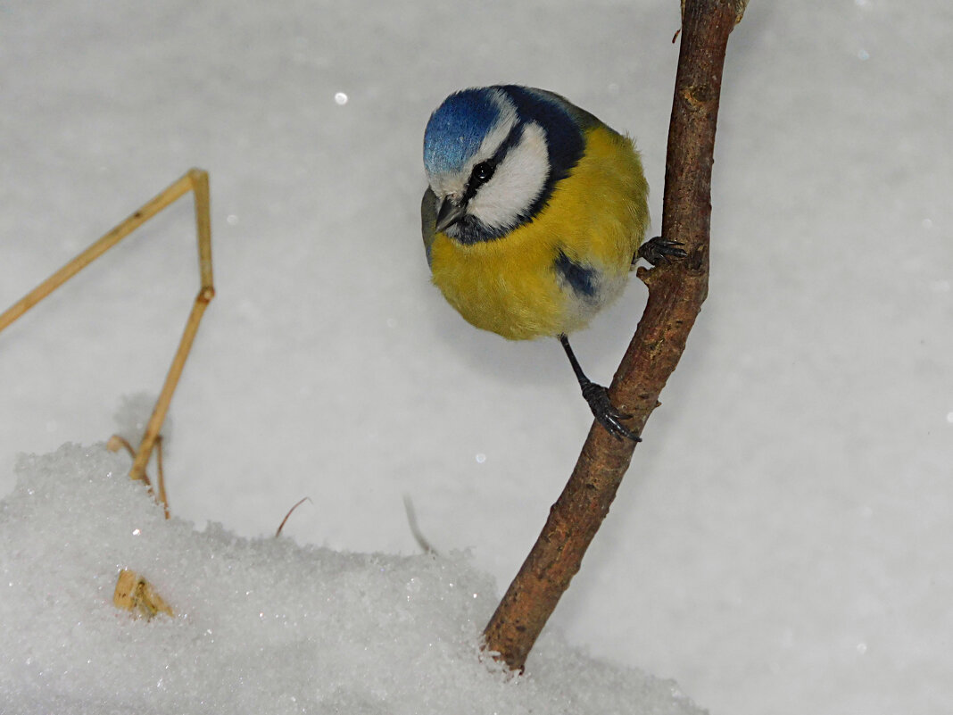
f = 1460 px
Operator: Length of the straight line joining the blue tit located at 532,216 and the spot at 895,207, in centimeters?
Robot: 11.9
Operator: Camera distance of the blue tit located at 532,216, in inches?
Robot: 12.0
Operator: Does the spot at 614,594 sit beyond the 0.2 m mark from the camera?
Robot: yes
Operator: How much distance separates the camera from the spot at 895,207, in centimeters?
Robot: 37.4
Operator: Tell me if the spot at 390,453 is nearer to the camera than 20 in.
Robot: yes
